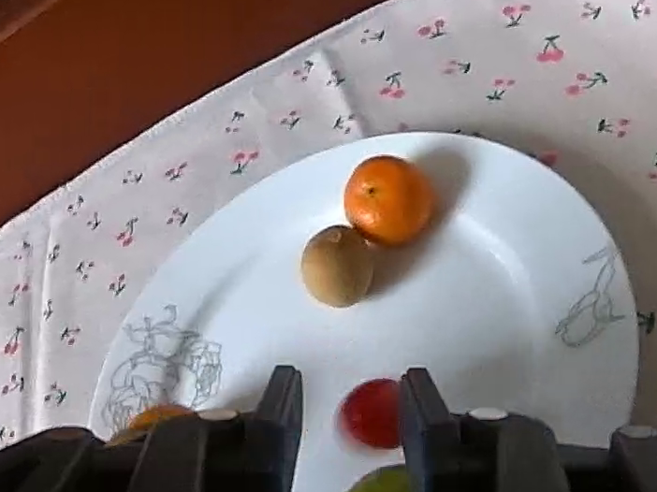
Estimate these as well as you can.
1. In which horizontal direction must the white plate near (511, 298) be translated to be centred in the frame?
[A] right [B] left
B
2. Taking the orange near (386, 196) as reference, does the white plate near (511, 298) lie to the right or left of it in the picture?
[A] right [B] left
A
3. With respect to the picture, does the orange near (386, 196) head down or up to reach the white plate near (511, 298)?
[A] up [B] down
B
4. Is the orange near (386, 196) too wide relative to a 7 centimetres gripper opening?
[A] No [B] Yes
A
